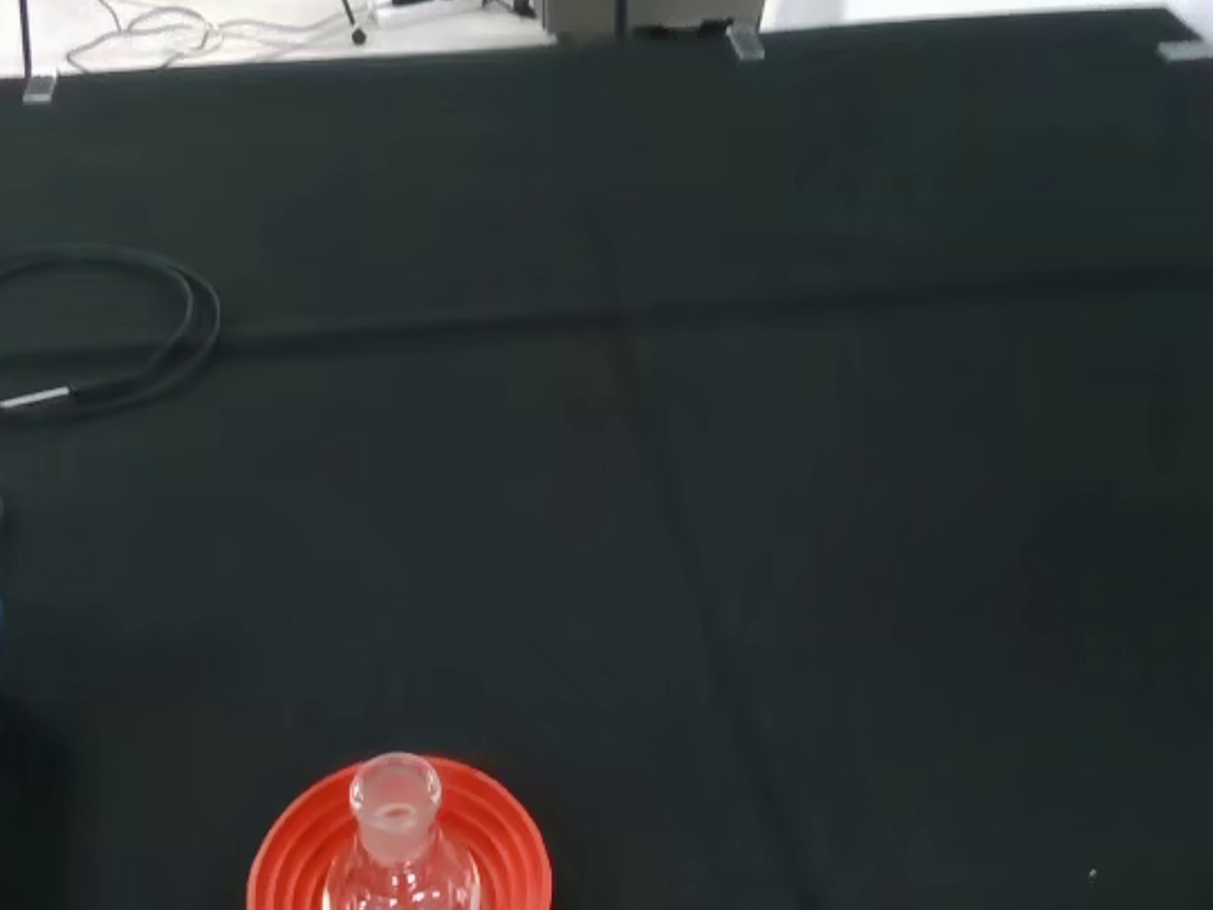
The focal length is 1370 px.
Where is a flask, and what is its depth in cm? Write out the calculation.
Location: (397, 881)
Opposite edges: (343, 854), (476, 886)
Size in pixels = sqrt((476 - 343)^2 + (886 - 854)^2) = 137 px
Actual size: about 4.3 cm
Depth = focal length * actual size / size in pixels = 1370 * 4.3 / 137 = 43.0 cm
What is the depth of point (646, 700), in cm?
54.3
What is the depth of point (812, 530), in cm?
61.3
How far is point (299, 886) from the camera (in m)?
0.438
